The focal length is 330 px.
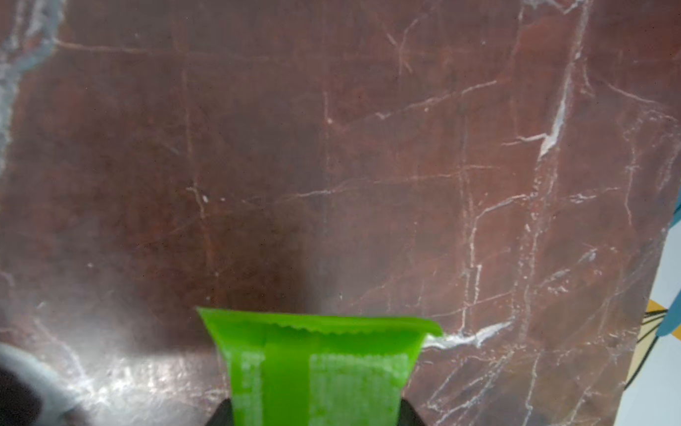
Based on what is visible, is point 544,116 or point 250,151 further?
point 544,116

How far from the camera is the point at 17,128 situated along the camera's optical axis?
0.230ft

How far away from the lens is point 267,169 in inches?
3.86

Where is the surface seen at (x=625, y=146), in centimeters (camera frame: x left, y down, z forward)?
(-13.6, -2.9, 17.4)

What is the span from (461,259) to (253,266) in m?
0.087

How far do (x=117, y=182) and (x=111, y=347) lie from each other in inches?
1.77

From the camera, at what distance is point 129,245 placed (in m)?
0.086

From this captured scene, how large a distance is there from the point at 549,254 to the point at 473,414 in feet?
0.279

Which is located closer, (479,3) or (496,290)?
(479,3)

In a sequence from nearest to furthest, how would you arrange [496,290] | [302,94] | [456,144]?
[302,94]
[456,144]
[496,290]

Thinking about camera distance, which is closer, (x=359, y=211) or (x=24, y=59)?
(x=24, y=59)

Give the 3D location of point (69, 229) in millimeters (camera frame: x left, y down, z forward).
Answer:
(69, 4, 79)

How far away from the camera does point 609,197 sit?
179 millimetres

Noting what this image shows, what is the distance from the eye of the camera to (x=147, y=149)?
0.083m

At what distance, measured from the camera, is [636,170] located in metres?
0.183

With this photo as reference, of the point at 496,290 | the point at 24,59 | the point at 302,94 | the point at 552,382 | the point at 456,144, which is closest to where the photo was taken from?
the point at 24,59

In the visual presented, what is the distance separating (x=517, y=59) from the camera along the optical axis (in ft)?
0.428

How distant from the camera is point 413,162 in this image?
0.121 m

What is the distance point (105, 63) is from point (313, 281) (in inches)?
3.19

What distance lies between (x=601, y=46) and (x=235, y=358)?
6.97 inches

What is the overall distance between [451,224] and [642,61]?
115 millimetres

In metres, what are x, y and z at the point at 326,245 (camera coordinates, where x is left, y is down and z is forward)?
(0.005, 0.010, 0.113)

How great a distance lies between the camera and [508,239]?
6.04 inches
